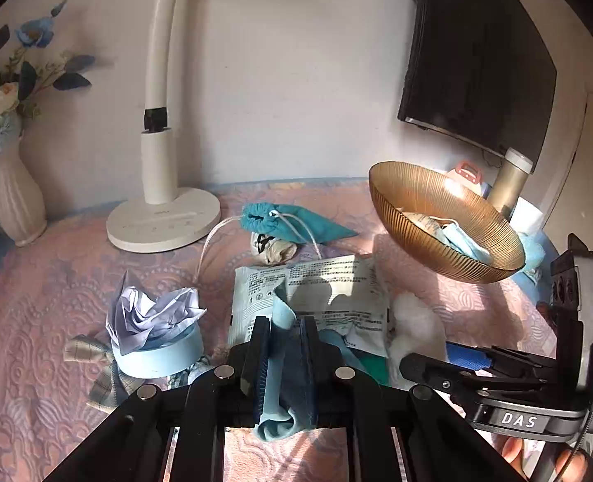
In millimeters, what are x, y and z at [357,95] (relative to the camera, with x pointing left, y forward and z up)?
(-117, 414, 276)

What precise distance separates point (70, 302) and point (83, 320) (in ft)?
0.110

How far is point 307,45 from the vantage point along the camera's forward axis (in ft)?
1.060

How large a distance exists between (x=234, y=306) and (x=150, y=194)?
216 millimetres

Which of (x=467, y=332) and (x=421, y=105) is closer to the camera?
(x=467, y=332)

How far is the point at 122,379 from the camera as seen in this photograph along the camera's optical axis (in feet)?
0.428

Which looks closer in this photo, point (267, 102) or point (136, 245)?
point (136, 245)

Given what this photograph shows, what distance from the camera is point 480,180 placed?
0.498m

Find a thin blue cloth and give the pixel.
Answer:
(276, 379)

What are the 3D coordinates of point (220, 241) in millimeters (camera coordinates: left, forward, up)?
(88, 285, 0)

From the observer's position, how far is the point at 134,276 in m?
0.223

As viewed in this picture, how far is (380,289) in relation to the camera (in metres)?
0.189

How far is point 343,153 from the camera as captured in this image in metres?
0.486

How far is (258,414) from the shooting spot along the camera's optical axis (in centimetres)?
6.2

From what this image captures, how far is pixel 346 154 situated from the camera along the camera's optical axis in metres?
0.490

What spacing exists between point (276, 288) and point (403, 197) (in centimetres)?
32.5

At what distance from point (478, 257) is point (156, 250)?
423 mm

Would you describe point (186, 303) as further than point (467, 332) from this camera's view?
No
